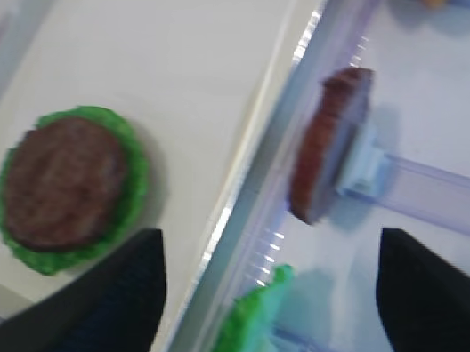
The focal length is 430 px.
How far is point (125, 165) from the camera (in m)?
0.29
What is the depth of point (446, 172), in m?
0.27
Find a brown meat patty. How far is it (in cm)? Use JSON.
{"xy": [67, 171], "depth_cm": 28.6}
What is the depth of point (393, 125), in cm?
28.1
